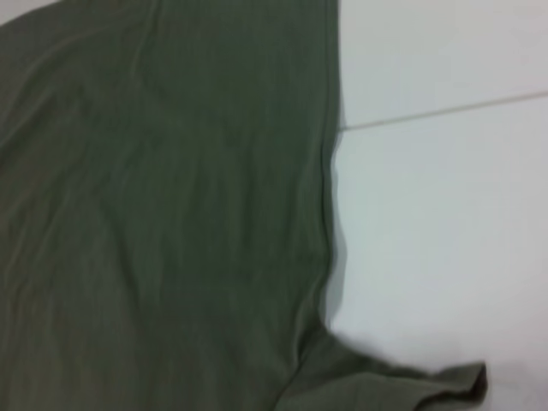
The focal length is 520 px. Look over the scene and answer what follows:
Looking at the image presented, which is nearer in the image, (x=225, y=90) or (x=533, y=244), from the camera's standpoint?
(x=533, y=244)

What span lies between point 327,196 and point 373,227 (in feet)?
0.132

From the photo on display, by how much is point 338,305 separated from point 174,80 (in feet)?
0.888

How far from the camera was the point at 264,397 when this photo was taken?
295 millimetres

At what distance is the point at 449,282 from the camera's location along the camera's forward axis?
0.288m

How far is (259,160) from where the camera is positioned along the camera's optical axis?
38.5 cm

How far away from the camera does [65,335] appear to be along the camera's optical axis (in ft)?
1.235

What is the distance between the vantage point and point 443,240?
301mm

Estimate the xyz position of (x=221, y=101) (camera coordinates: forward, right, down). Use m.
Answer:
(0.433, -0.048, -0.088)

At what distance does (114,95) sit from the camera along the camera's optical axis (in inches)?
19.50

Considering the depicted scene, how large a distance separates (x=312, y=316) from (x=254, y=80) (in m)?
0.212

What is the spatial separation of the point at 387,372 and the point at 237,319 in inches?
3.86

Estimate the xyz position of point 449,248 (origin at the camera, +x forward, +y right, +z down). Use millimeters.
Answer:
(297, 97, 24)

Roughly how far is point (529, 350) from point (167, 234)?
0.812ft

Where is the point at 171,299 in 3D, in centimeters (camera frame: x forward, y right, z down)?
(35.5, -7.3, 6.3)

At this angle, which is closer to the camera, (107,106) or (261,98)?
(261,98)

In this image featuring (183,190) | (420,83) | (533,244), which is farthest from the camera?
(183,190)

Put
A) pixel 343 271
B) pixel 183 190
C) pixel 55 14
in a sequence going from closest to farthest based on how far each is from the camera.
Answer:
pixel 343 271, pixel 183 190, pixel 55 14

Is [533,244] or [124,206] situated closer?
[533,244]

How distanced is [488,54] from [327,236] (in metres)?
0.164

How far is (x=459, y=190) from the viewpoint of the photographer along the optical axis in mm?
312

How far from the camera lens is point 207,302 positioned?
0.342 m

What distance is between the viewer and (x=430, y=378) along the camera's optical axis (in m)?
0.270
